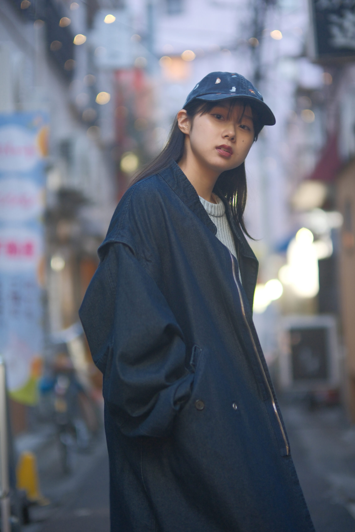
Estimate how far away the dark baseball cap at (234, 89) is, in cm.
247.5
